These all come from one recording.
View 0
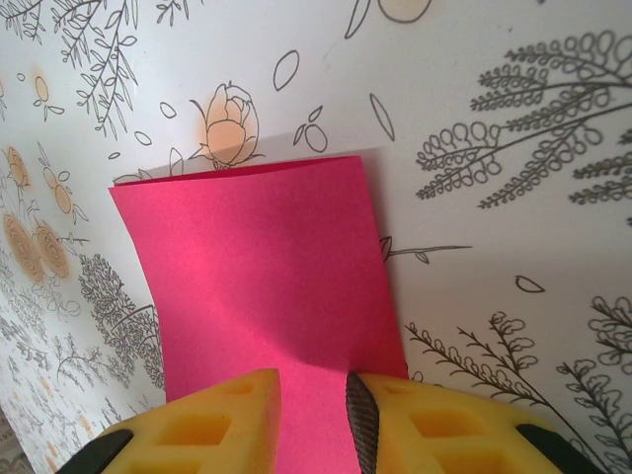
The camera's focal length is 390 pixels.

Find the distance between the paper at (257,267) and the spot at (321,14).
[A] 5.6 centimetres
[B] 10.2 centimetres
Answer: [A]
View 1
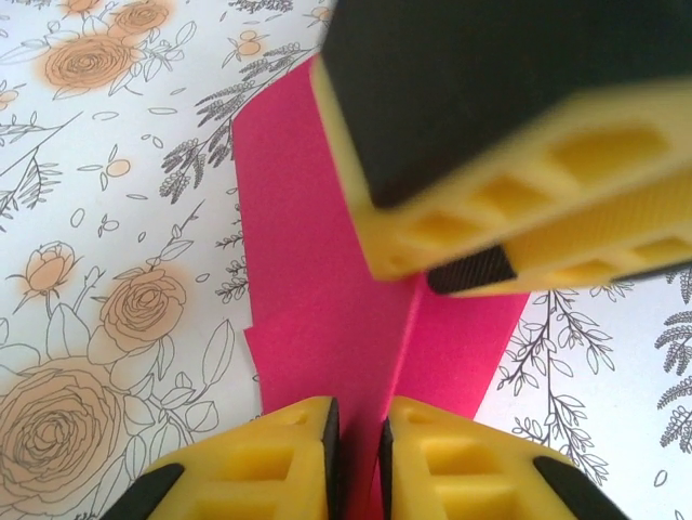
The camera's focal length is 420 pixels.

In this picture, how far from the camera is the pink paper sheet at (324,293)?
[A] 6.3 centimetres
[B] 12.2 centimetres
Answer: [B]
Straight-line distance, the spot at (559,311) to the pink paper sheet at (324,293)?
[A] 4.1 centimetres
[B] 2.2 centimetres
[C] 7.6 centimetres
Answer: [C]
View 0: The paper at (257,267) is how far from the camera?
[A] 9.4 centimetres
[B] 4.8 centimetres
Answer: [A]
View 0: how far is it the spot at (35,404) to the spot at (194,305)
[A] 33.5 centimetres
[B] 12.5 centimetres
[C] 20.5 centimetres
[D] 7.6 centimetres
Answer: [A]
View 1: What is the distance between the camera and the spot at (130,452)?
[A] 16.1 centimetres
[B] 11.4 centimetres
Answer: [B]
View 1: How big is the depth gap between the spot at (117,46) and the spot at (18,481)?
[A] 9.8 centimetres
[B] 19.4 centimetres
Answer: [A]
